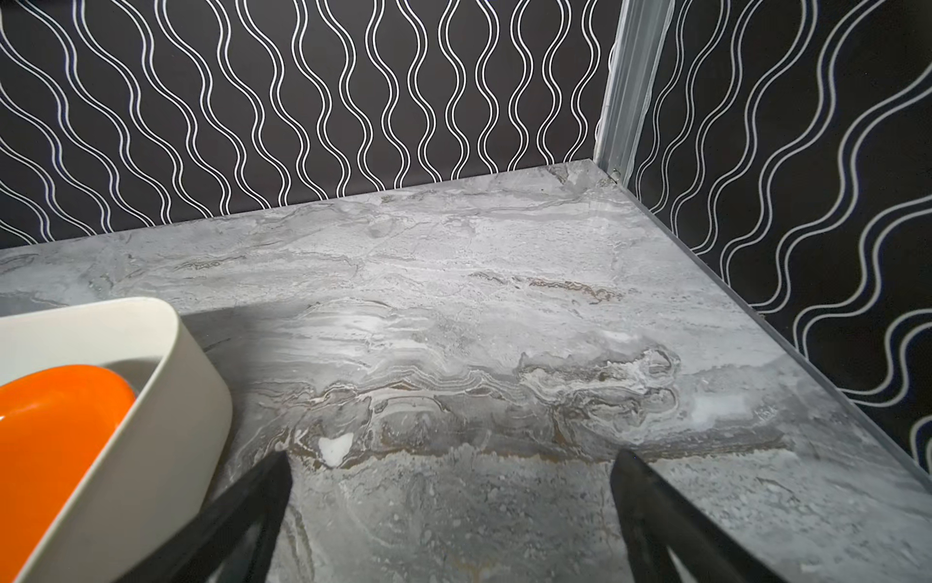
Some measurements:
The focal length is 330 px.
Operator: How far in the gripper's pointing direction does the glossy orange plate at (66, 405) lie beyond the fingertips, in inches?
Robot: approximately 2.8 inches
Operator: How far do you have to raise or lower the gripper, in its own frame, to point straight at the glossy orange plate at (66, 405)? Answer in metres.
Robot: 0.049 metres down
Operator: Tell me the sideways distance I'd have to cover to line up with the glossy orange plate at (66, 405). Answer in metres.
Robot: 0.208 metres to the left
